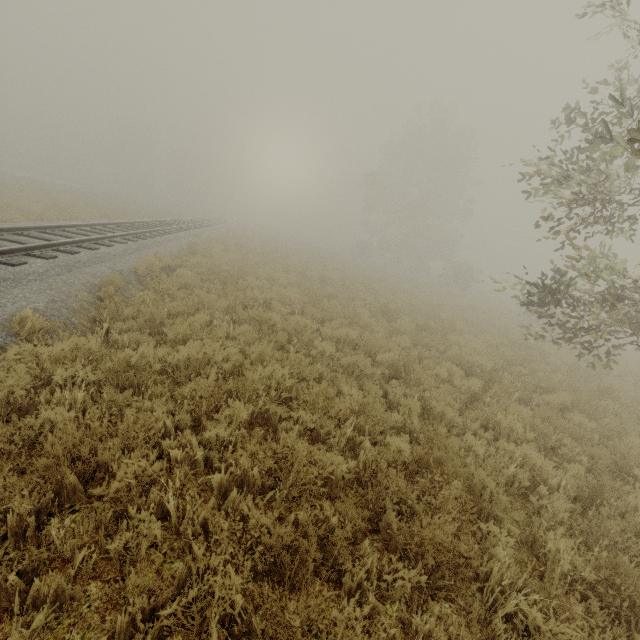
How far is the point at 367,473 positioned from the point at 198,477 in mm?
1993

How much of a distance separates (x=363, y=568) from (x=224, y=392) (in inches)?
122

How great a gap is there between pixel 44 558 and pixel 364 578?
8.13 feet

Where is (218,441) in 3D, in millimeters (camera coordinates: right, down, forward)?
(-1268, 1517, 3996)

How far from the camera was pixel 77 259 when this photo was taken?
27.7ft

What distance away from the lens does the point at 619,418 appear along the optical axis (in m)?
7.96

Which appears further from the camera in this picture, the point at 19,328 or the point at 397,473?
the point at 19,328

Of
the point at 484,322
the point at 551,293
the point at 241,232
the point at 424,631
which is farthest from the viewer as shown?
the point at 241,232

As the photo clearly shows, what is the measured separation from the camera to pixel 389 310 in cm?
1289

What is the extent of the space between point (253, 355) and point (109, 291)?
3.92m

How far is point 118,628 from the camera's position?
2.08m

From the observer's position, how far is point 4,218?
38.5ft

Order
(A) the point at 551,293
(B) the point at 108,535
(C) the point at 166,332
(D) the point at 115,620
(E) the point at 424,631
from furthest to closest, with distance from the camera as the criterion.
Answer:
(A) the point at 551,293
(C) the point at 166,332
(B) the point at 108,535
(E) the point at 424,631
(D) the point at 115,620

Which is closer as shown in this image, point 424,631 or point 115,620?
point 115,620

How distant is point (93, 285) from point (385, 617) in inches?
318

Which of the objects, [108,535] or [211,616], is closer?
[211,616]

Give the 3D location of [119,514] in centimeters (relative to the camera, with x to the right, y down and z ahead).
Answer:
(-189, 183, 302)

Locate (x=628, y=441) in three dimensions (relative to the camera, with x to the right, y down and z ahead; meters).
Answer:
(6.30, 2.48, 6.54)

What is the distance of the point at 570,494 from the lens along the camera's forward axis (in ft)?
15.2

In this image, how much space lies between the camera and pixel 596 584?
315 centimetres
